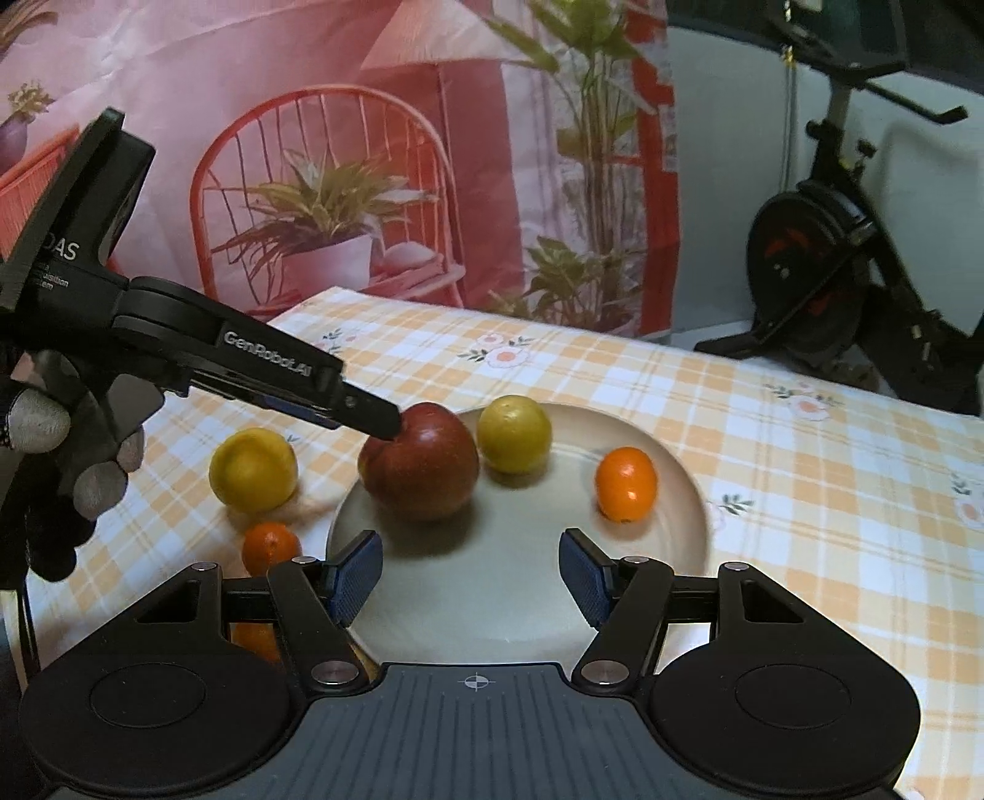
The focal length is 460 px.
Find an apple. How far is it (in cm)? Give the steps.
Pixel: (425, 473)
Edges: (378, 502), (469, 430)
Size in the image = sqrt((469 - 378)^2 + (502 - 430)^2) = 116 px
True size: about 5.9 cm
Depth = focal length * true size / size in the image = 460 * 5.9 / 116 = 23.4 cm
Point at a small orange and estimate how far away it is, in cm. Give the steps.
Pixel: (626, 482)
Edges: (622, 447), (631, 521)
Size in the image = sqrt((631 - 622)^2 + (521 - 447)^2) = 75 px
True size: about 4.0 cm
Depth = focal length * true size / size in the image = 460 * 4.0 / 75 = 24.5 cm
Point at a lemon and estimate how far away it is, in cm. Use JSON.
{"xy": [254, 468], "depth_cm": 25.9}
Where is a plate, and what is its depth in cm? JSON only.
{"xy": [469, 587], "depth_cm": 22.3}
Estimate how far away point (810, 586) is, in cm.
18.3
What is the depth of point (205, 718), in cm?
4.2
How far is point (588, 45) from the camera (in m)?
0.576
